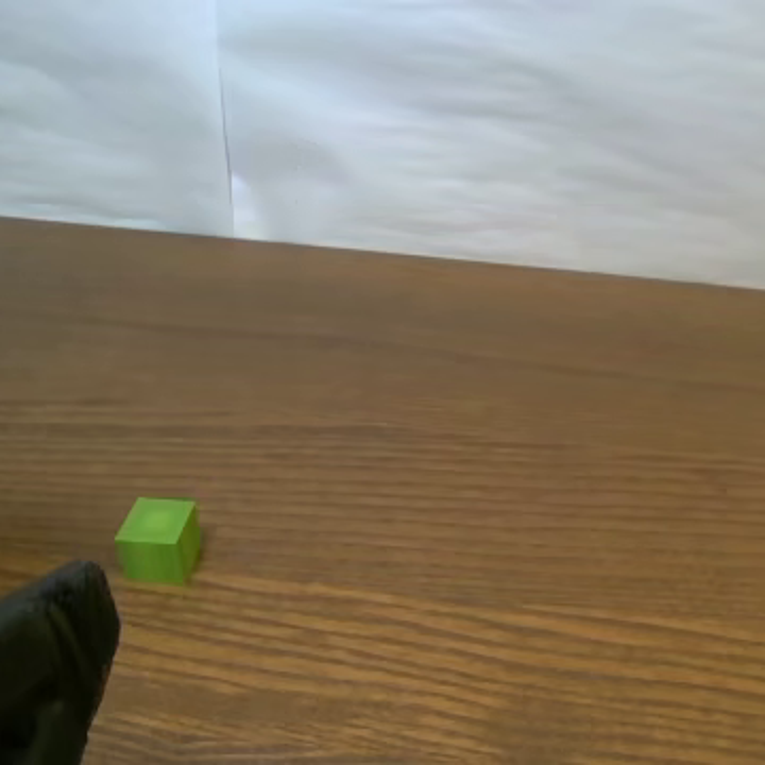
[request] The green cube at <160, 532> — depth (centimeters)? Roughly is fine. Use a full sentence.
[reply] The depth of the green cube at <160, 532> is 30 cm.
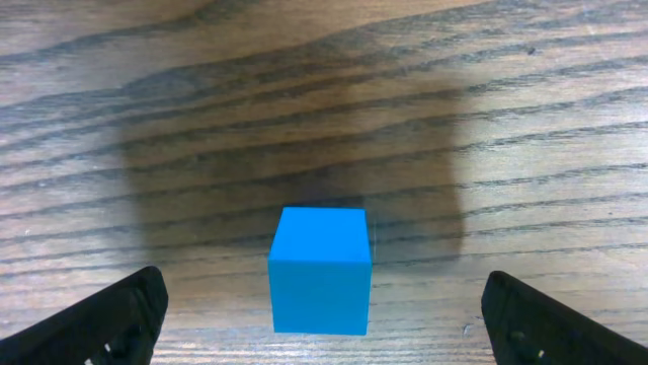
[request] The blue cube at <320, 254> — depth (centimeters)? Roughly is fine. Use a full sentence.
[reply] The depth of the blue cube at <320, 254> is 8 cm.
